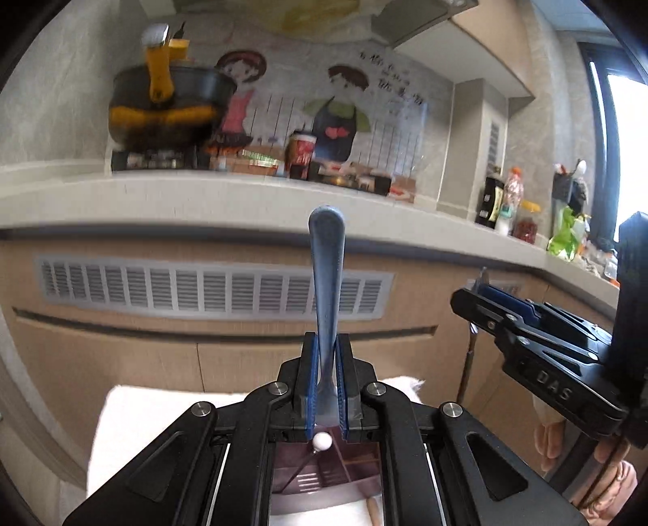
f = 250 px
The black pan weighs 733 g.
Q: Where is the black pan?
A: The black pan is on the stove at the left of the counter.
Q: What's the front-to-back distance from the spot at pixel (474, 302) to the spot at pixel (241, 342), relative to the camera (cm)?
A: 20.6 centimetres
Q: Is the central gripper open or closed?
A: Closed on a utensil
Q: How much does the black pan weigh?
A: 733 g
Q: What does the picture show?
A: A black robot gripper holds a metal utensil in a kitchen, with a second gripper at the right and a counter with a pan and bottles behind.
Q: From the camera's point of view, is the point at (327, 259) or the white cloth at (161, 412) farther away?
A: The white cloth
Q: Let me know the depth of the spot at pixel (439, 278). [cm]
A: 41.5 centimetres
